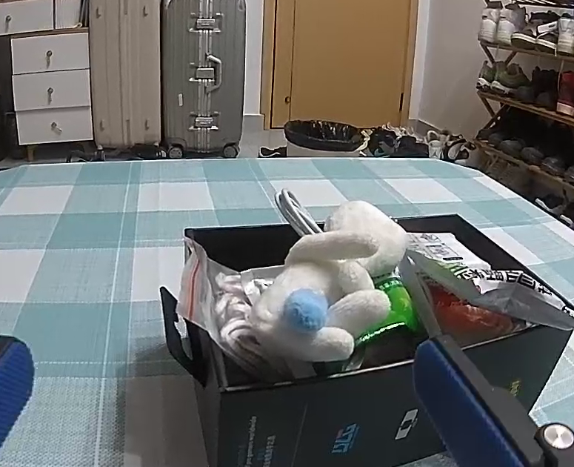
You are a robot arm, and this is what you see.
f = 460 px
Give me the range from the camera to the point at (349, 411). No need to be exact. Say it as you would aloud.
sixteen centimetres
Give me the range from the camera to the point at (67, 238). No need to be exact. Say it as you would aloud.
thirty-six centimetres
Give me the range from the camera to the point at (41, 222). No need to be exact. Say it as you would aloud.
thirty-eight centimetres
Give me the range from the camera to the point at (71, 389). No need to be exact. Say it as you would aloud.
twenty-one centimetres
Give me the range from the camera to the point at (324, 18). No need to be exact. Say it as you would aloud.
two hundred twenty-eight centimetres
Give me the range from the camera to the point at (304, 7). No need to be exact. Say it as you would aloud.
two hundred twenty-two centimetres
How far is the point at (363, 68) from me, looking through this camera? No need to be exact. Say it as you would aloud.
two hundred forty-seven centimetres
